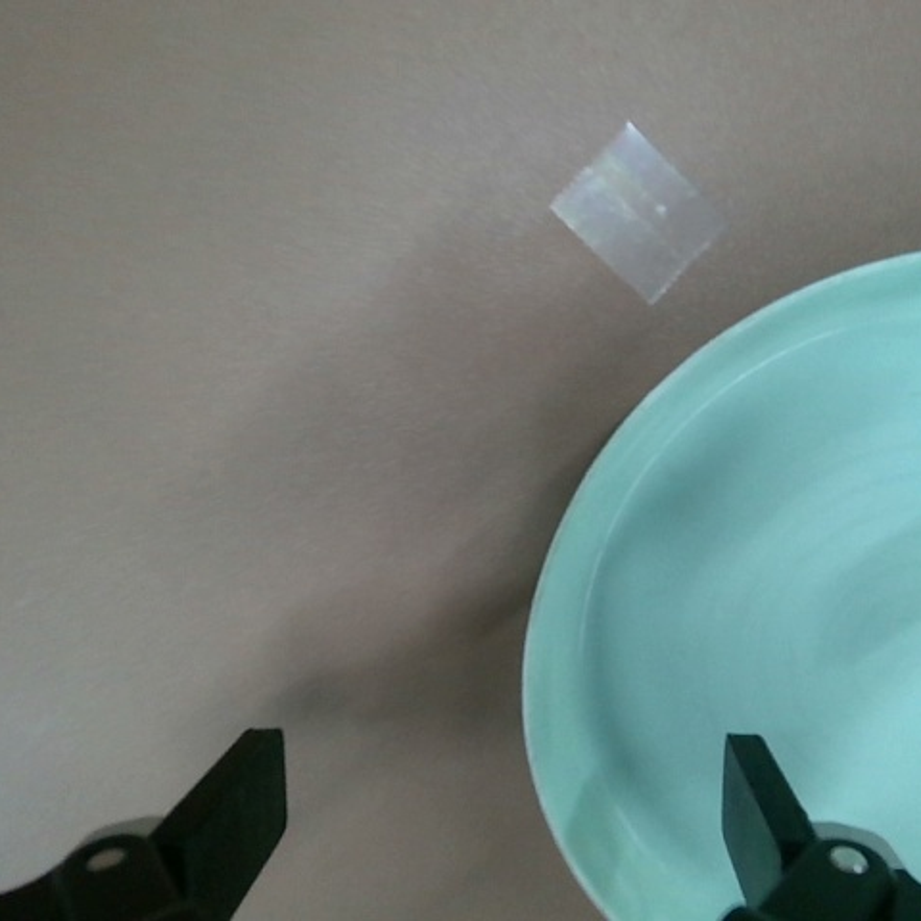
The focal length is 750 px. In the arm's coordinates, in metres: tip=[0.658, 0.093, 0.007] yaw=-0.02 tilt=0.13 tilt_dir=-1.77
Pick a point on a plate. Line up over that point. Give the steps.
Plate: at (864, 545)
Where the gripper would land: (511, 714)
Error right in the image ≈ 0.081 m
Error up in the image ≈ 0.042 m
Image right, in the arm's axes = (cos(yaw), sin(yaw)) = (cos(-0.02), sin(-0.02)) = (1.000, -0.020)
Image up, in the arm's axes = (-sin(yaw), cos(yaw)) = (0.020, 1.000)
Move = error right × image right + error up × image up = 0.081 × (1.000, -0.020) + 0.042 × (0.020, 1.000) = (0.082, 0.040) m
New position = tip + move = (0.658, 0.093) + (0.082, 0.040) = (0.740, 0.133) m
Distance to move = √(0.082² + 0.040²) = 0.091 m
Lined up to begin with (within 0.02 m)? 0.091 ≥ 0.02, so no
